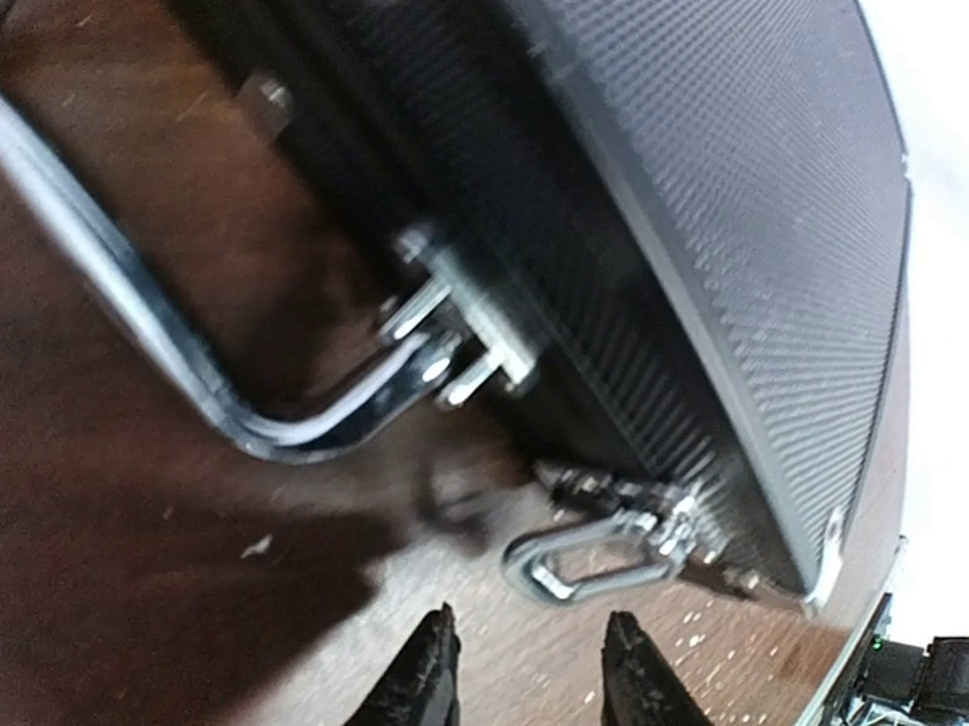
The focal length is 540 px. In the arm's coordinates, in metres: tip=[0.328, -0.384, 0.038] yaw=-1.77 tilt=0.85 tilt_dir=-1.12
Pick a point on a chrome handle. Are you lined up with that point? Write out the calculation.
Chrome handle: pixel (141, 299)
Spot straight below the gripper: (448, 593)
Error right in the picture ≈ -0.063 m
Error up in the picture ≈ 0.060 m
Picture right, in the arm's axes = (cos(yaw), sin(yaw)) = (cos(-1.77), sin(-1.77)) = (-0.198, -0.980)
Picture up, in the arm's axes = (-sin(yaw), cos(yaw)) = (0.980, -0.198)
Move = error right × picture right + error up × picture up = -0.063 × (-0.198, -0.980) + 0.060 × (0.980, -0.198) = (0.071, 0.050) m
Target = tip + move = (0.328, -0.384) + (0.071, 0.050) = (0.399, -0.334) m
Distance to move = √(0.071² + 0.050²) = 0.087 m
Lined up (within 0.02 m)? 0.087 ≥ 0.02, so no
